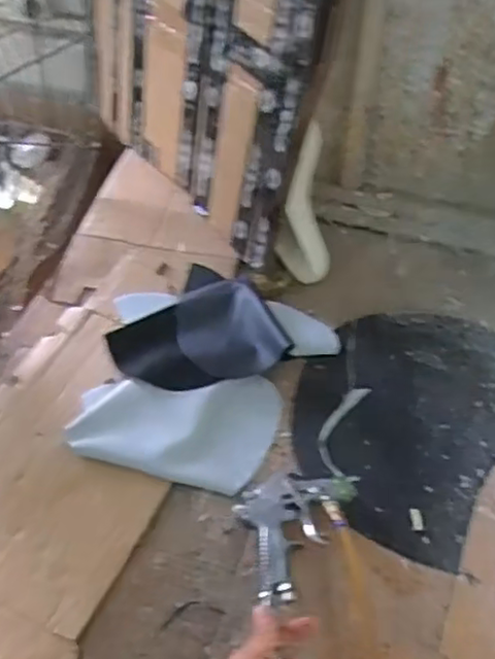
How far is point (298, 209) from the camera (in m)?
0.91
